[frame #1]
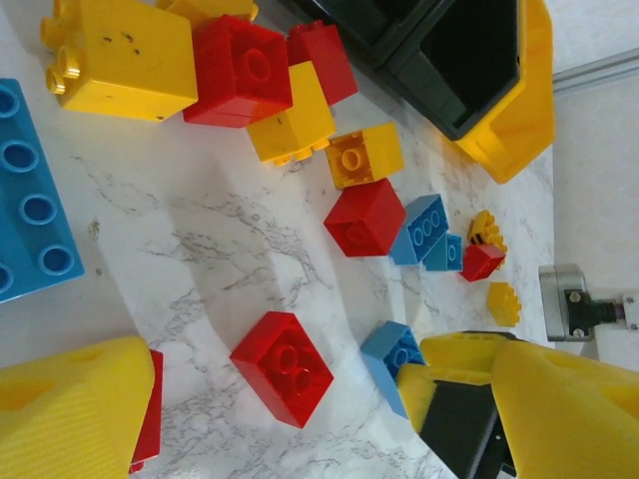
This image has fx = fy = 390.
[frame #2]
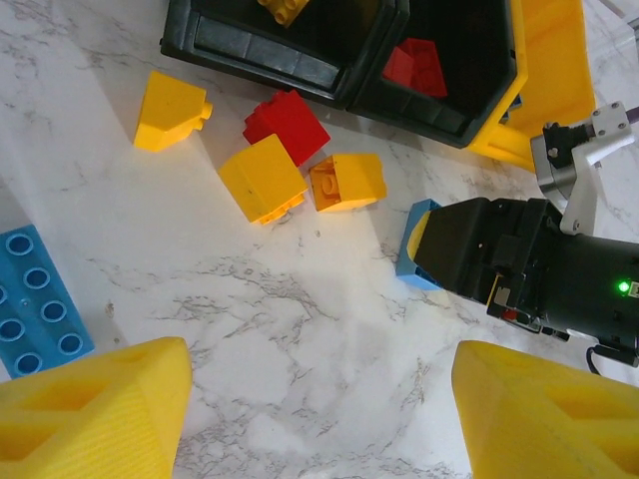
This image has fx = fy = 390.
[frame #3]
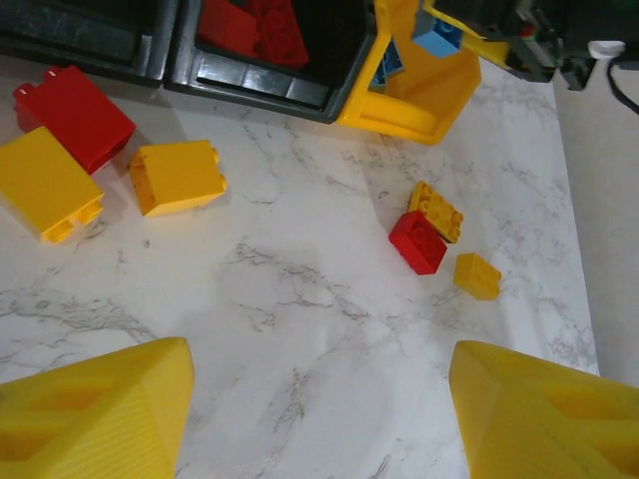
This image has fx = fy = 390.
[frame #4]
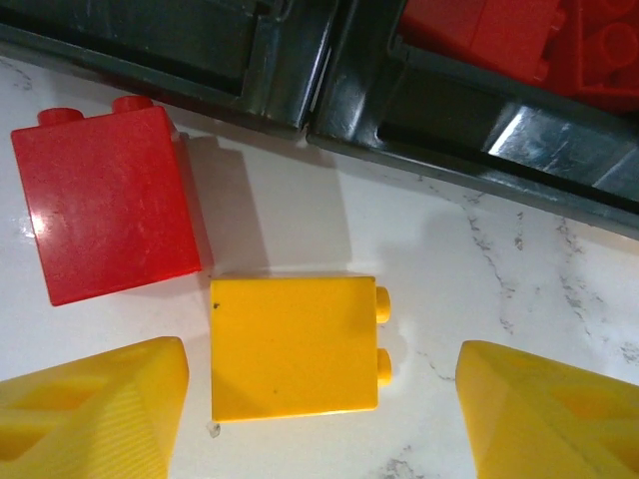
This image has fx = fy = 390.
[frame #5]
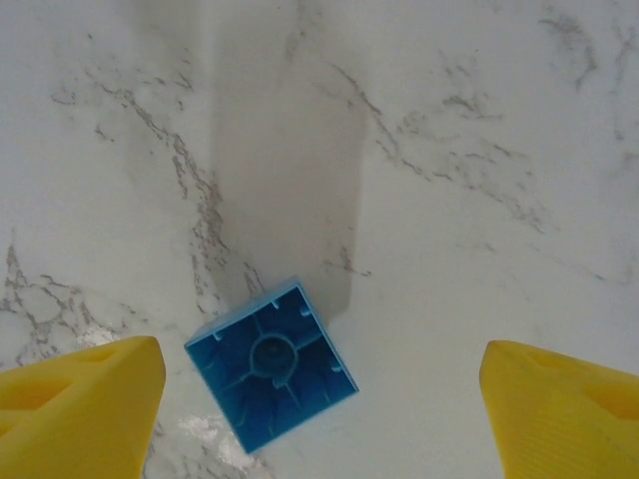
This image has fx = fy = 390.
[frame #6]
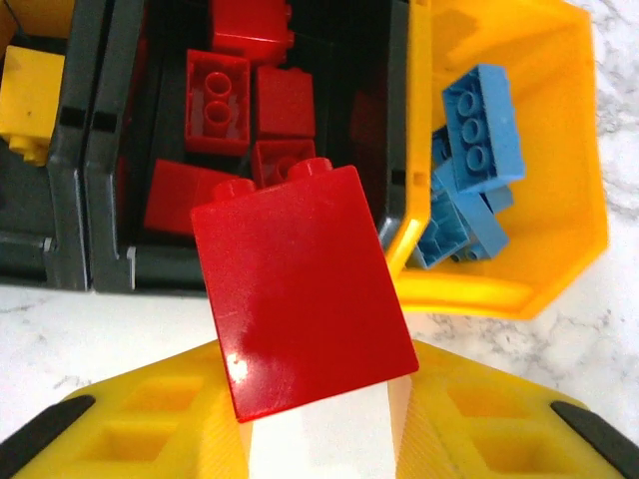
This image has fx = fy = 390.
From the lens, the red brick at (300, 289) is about 0.07m away.
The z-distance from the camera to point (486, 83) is 0.21m.
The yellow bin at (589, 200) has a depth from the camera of 0.21m.
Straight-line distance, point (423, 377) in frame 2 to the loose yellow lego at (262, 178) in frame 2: 0.20m.
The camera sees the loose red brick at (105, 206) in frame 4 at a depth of 0.08m.
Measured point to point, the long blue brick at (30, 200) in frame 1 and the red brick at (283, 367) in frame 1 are 0.12m apart.
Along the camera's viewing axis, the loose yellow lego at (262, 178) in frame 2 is 0.22m out.
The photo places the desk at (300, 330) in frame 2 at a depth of 0.25m.
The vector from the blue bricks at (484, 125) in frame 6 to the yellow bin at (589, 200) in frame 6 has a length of 0.07m.
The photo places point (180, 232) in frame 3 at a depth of 0.23m.
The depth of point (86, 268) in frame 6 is 0.15m.
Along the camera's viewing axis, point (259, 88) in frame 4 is 0.09m out.
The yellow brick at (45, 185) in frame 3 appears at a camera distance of 0.17m.
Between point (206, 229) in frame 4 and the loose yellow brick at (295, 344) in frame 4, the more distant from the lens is point (206, 229) in frame 4.
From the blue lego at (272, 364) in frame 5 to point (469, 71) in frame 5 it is 0.11m.
